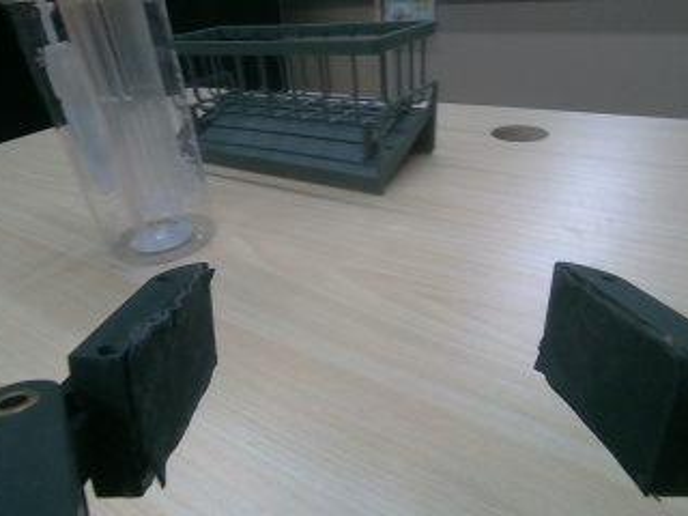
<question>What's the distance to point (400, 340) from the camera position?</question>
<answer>about 21.6 cm</answer>
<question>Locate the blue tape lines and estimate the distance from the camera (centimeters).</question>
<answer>I can't find the blue tape lines in this picture.</answer>
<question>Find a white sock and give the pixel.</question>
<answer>I can't answer that: there isn't a white sock in the photo.</answer>
